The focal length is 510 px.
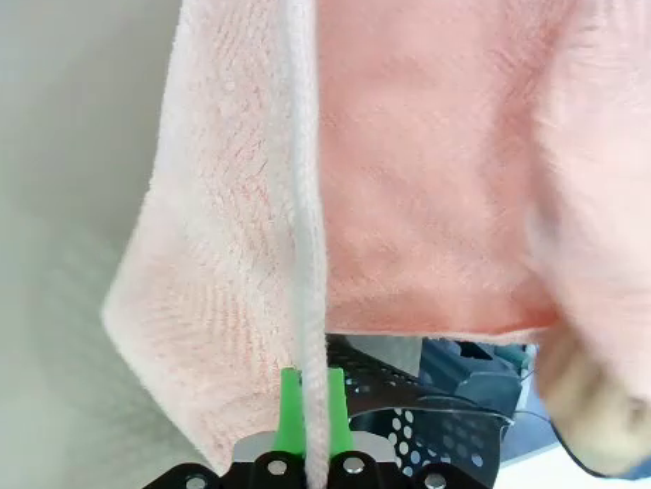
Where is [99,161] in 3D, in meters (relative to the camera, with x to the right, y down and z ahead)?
(-0.203, -0.077, 0.429)

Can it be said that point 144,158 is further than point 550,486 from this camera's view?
No

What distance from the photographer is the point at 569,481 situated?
2.765 feet

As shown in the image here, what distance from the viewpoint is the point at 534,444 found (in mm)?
788

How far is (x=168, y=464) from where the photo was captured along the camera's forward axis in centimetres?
50.5

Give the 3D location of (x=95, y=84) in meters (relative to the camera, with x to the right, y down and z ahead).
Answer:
(-0.205, -0.148, 0.415)

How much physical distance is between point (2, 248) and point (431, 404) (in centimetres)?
39.5

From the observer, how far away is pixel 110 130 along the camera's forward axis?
0.43m

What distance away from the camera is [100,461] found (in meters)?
0.47

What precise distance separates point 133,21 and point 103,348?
12.31 inches

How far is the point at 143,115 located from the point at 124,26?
0.286 ft

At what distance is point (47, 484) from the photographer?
452 mm

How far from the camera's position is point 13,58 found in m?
0.38

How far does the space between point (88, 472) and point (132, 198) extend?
29.8cm

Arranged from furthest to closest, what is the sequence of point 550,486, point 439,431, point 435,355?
point 435,355 > point 550,486 > point 439,431

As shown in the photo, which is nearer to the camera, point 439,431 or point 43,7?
point 43,7

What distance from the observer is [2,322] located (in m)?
0.41

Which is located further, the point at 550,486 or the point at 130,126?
the point at 550,486

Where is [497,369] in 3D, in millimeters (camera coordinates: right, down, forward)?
(500, 353, 1388)

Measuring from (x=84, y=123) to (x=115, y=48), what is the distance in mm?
75

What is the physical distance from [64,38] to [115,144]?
0.369ft

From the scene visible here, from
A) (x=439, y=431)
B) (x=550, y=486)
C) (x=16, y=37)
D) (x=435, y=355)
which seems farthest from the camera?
(x=435, y=355)

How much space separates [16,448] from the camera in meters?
0.43
